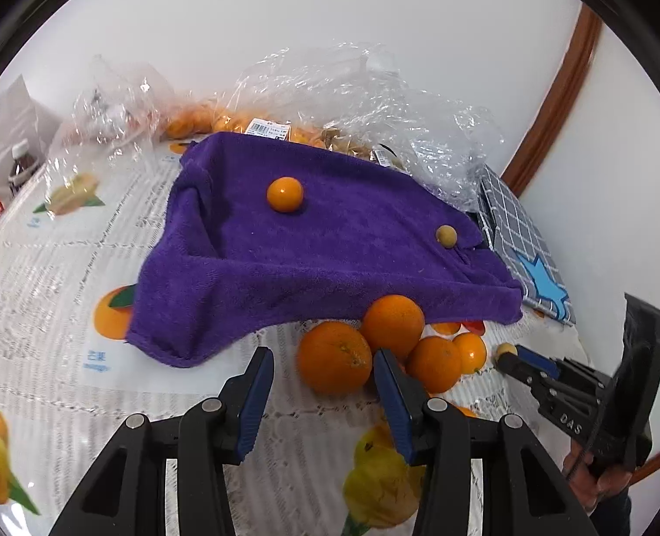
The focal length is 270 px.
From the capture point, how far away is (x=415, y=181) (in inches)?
13.85

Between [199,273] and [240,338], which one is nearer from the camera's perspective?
[199,273]

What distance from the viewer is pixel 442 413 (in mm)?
69

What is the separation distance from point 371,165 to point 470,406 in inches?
11.70

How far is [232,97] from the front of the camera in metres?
0.316

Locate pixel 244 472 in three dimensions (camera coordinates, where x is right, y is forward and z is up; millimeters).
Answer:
(-40, 93, -95)

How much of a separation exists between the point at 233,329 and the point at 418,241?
223 millimetres

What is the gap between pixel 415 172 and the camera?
0.358 m

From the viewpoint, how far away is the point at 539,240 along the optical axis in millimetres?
454

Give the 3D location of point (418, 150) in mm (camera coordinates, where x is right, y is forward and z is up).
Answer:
(139, 376, 186)

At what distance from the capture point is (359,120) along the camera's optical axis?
0.375m

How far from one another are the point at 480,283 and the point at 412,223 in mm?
108

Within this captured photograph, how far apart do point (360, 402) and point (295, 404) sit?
0.040 metres

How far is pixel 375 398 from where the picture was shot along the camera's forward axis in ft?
0.487

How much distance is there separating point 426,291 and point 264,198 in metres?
0.166

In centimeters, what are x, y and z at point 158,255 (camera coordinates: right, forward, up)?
(-9.6, 12.8, 0.8)

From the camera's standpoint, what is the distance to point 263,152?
0.276 meters

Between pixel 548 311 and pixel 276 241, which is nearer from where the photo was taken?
pixel 276 241

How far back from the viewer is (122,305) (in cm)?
12.4

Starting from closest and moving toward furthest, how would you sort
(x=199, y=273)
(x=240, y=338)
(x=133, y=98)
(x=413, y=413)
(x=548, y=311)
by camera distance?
1. (x=413, y=413)
2. (x=199, y=273)
3. (x=240, y=338)
4. (x=133, y=98)
5. (x=548, y=311)

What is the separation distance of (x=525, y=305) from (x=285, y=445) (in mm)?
367

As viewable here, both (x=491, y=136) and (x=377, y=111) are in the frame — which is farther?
(x=377, y=111)

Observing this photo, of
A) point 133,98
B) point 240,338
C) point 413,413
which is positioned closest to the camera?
point 413,413
